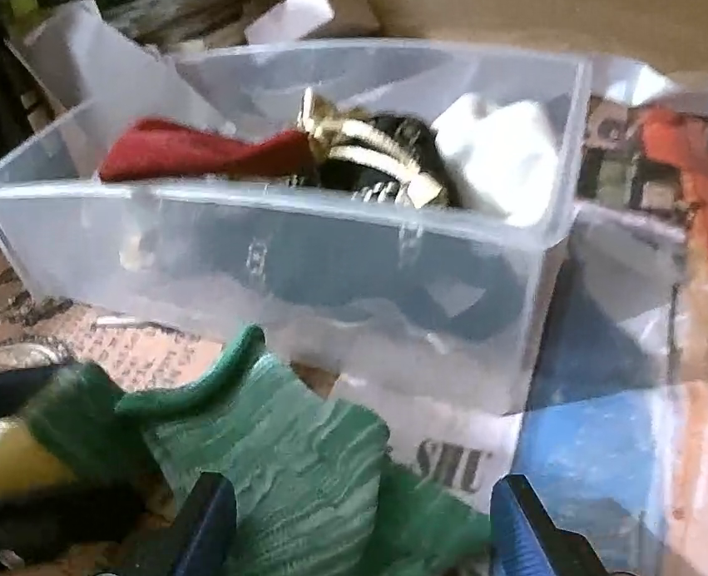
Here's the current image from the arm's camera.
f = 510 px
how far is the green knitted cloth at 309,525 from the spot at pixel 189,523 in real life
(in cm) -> 3.1 cm
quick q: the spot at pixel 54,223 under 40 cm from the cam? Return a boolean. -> True
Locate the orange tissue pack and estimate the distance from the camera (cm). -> Not visible
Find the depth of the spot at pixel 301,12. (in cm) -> 31.1 cm
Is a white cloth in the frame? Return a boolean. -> True
